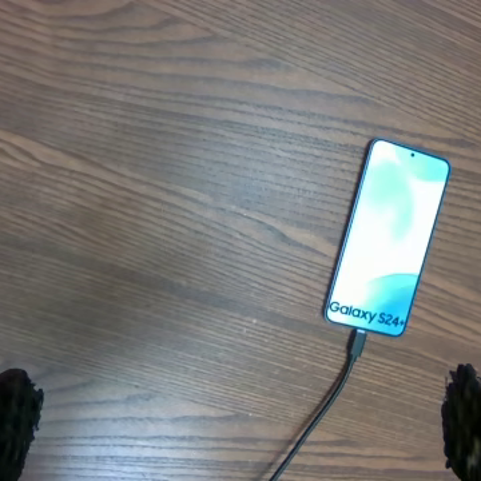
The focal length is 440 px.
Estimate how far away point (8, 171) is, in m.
0.314
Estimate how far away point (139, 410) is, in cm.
34.7
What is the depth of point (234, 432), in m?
0.362
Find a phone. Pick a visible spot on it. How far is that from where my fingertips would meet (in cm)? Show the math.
Where the fingertips would meet: pixel (242, 394), depth: about 9.5 cm
Phone: pixel (404, 174), depth: about 36.1 cm
Forward = object depth - fingertip depth = 36.1 - 9.5 = 26.6 cm
Right of the fingertips: about 13.2 cm
Down from the fingertips: about -8.9 cm
Distance = sqrt(forward^2 + right^2 + down^2) = sqrt(26.6^2 + 13.2^2 + (-8.9)^2) = 31.0 cm
